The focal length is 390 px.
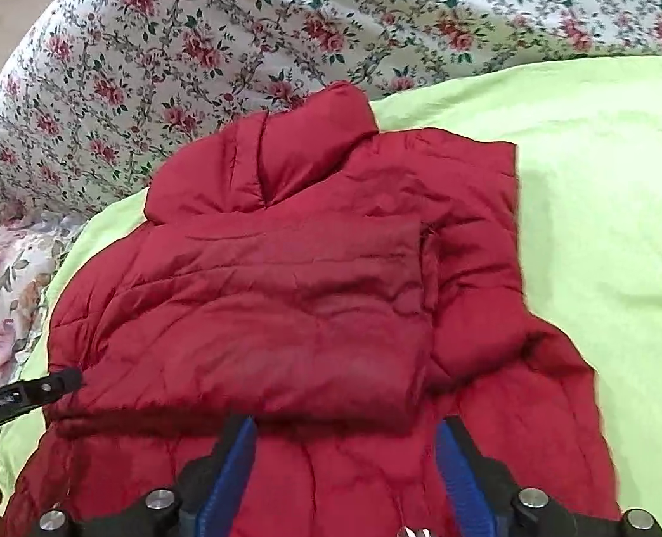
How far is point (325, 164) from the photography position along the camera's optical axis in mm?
345

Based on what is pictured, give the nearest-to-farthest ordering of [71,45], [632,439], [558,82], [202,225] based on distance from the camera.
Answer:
[632,439]
[202,225]
[558,82]
[71,45]

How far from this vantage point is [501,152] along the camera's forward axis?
0.864ft

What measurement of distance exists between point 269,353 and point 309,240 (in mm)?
70

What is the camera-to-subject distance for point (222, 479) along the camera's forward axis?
3.16 inches

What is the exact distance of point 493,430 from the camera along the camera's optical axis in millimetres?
155

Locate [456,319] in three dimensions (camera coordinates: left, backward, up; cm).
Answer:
(-6.8, -20.1, -2.6)

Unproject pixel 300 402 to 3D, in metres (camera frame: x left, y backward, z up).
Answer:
(0.016, -0.189, -0.067)

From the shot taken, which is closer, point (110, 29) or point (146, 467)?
point (146, 467)

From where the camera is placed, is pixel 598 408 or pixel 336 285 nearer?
pixel 598 408

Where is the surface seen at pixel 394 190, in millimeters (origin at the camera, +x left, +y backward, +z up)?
(-40, -242, 50)

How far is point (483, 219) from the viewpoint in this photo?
0.719 feet

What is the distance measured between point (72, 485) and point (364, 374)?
0.884ft

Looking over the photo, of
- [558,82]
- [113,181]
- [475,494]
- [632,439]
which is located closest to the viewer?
[475,494]

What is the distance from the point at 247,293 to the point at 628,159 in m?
0.315

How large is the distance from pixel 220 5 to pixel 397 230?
36.1 cm

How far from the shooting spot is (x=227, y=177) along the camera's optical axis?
1.249 ft

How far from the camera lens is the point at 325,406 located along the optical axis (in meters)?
0.186

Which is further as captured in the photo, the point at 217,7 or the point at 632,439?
the point at 217,7

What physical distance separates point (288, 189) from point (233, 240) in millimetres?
115

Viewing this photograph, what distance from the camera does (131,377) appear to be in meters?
0.226

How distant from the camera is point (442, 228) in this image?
0.224 metres

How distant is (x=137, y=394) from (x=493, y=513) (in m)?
0.225
